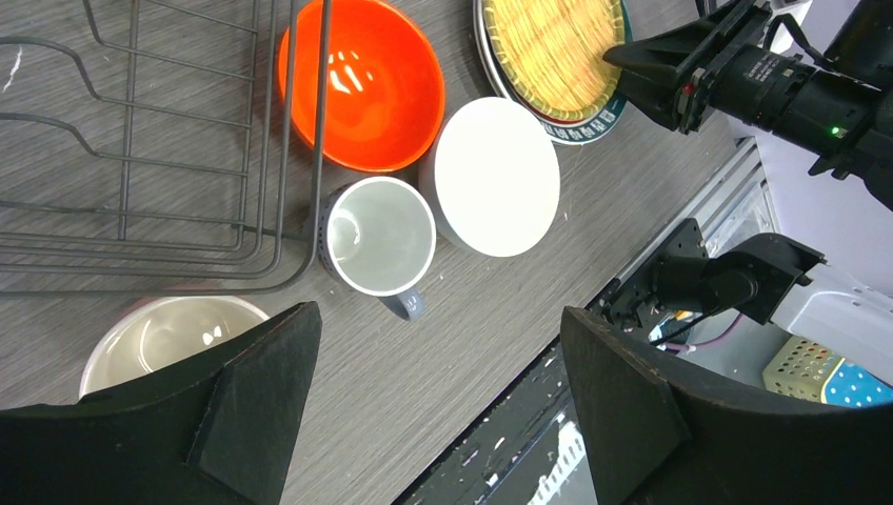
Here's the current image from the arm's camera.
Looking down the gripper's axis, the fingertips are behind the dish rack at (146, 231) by 10.5cm.
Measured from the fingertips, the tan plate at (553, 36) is 36.2cm away.
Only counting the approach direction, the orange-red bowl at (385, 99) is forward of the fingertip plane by 21.1cm.
